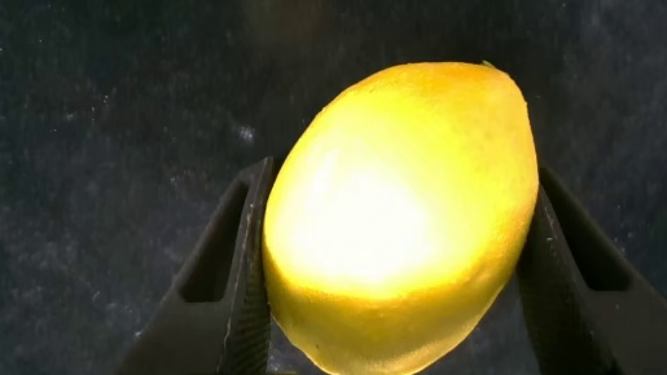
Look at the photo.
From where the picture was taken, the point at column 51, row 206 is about 12.5 centimeters away.
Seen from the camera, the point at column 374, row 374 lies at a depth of 9.5 centimeters.
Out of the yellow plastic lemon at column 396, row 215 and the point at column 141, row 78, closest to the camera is the yellow plastic lemon at column 396, row 215.
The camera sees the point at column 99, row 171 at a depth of 12.5 centimeters.
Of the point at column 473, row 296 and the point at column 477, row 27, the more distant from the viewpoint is the point at column 477, row 27.
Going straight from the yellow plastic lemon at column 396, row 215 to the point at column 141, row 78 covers 8.5 centimeters.
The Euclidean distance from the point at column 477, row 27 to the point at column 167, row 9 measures 9.3 centimeters.
